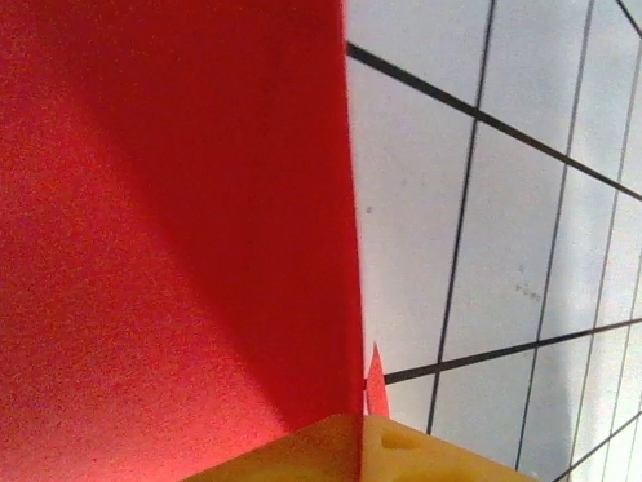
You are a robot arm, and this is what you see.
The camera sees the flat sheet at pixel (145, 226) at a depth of 109 millimeters.
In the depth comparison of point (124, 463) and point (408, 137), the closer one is point (124, 463).
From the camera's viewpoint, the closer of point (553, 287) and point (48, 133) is point (48, 133).
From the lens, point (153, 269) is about 111 millimeters away.
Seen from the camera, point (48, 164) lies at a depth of 95 millimeters.
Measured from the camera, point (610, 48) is 290 millimeters away.
